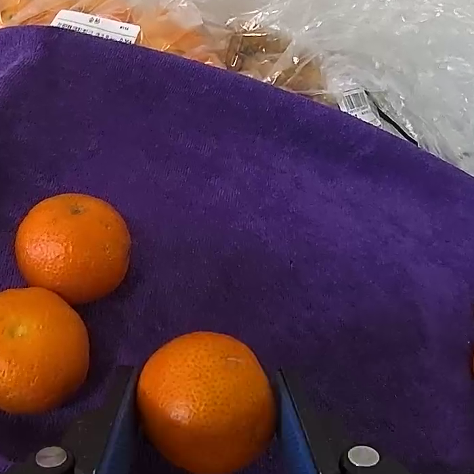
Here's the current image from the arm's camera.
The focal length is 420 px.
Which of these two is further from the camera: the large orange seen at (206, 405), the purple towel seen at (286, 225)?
purple towel
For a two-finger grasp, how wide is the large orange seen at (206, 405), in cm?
3.5
